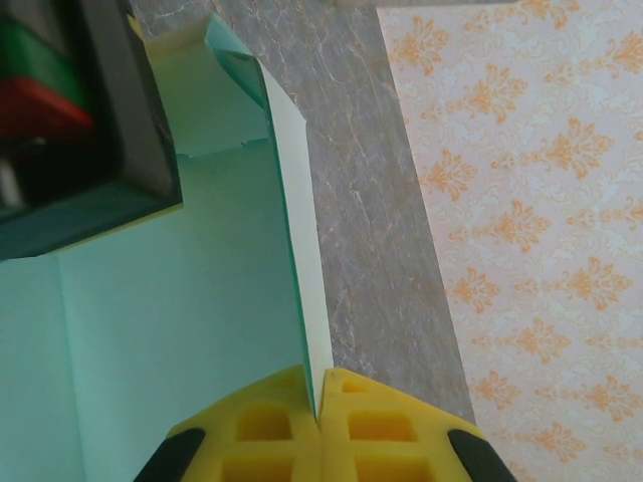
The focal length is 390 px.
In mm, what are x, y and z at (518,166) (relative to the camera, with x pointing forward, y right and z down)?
(409, 202, -75)

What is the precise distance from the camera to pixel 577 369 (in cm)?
44.7

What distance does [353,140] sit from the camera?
33.9 centimetres

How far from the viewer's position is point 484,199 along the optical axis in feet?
1.43

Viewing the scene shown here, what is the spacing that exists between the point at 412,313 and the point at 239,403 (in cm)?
34.7

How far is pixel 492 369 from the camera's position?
0.50 metres

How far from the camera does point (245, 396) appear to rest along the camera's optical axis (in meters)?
0.07

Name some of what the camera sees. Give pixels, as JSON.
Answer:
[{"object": "dark housing", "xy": [90, 151]}, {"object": "box", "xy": [181, 301]}]

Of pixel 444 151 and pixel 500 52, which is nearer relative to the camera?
pixel 500 52

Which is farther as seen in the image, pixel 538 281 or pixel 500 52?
pixel 538 281

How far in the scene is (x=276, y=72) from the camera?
0.26m

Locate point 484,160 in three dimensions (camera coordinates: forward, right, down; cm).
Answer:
(42.3, 17.2, -8.4)

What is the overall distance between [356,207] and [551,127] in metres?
0.22

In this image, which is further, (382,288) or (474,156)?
(474,156)

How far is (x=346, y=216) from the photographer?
0.31 metres

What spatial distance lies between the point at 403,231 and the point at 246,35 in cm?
24.0

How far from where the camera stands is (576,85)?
364 mm

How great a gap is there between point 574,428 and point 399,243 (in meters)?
0.33
